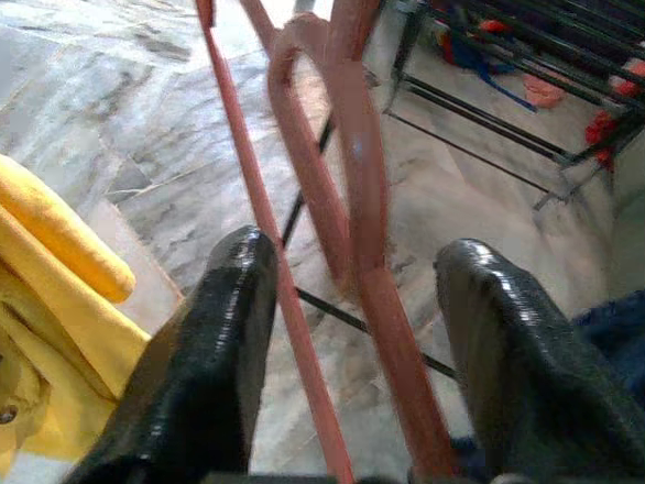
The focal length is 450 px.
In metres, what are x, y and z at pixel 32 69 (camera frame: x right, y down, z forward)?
(-0.686, -0.408, 1.053)

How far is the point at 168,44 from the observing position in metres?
1.19

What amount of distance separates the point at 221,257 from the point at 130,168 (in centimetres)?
96.9

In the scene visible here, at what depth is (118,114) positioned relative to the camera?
3.381 feet

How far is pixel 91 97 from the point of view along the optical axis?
1.04 meters

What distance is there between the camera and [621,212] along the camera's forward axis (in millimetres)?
1039

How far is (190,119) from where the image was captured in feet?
3.50

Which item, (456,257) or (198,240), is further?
(198,240)

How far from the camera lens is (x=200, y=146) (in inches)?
40.44

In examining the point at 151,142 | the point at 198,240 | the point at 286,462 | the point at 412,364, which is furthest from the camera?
the point at 151,142

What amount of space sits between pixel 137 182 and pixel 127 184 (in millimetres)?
20

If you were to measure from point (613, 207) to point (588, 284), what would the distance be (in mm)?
227

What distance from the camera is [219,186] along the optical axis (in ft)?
3.21

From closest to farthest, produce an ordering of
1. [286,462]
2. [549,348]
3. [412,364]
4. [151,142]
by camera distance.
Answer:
[549,348]
[412,364]
[286,462]
[151,142]

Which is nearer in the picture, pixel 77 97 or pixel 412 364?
pixel 412 364

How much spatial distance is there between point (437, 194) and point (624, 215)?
0.42 m

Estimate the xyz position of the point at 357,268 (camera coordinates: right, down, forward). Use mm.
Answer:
(8, 6, 97)

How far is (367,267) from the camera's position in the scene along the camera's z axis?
0.10 m

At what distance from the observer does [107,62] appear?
3.653ft

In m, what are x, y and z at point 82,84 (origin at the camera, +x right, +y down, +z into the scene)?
(-0.573, -0.377, 1.060)

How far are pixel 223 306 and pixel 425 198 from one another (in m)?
1.04

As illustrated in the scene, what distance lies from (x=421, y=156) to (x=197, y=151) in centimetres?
55.5

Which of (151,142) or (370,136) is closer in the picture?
(370,136)
